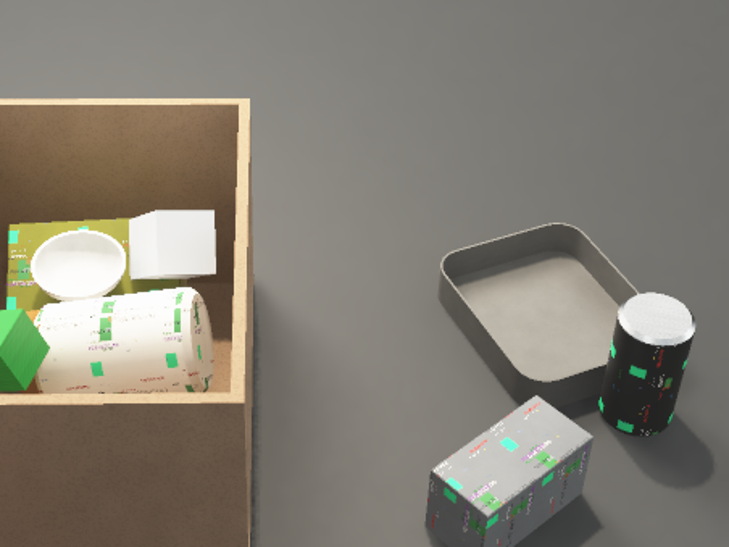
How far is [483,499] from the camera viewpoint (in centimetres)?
109.9

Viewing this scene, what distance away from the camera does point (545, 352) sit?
1.328 m

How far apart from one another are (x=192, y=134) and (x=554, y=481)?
450mm

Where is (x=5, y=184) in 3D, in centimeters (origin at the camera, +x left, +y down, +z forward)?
(34.0, -8.4, 128.9)

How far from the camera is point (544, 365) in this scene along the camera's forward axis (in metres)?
1.315

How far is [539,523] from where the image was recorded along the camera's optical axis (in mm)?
1170

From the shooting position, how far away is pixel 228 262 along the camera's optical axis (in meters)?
1.367

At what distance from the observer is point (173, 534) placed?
1.060 metres

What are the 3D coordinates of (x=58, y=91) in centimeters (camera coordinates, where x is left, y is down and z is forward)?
(36.7, -21.9, 163.8)

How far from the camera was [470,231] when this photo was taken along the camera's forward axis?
4.809 ft

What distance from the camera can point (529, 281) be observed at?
140.4 centimetres

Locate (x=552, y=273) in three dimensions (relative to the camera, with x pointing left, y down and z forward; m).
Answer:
(-0.192, 0.000, 1.415)

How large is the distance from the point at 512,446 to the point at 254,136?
58.7 cm

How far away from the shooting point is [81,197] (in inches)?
51.34
